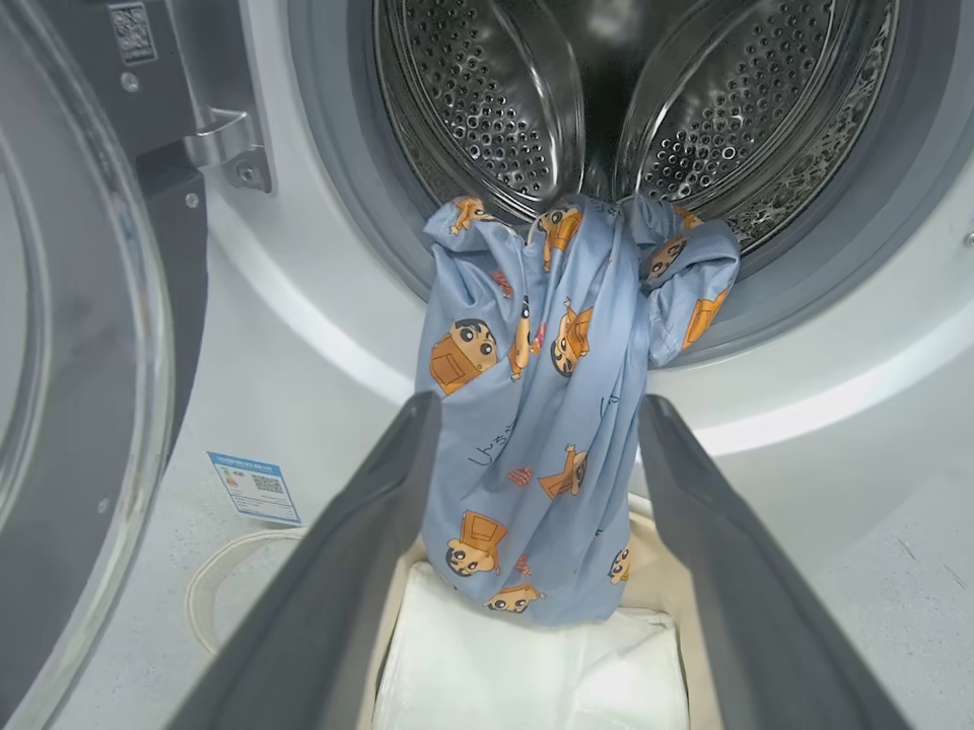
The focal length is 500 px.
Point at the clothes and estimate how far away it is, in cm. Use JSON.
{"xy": [543, 406], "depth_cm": 34.0}
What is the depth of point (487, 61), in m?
0.537
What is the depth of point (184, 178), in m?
0.231
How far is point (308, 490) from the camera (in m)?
0.474
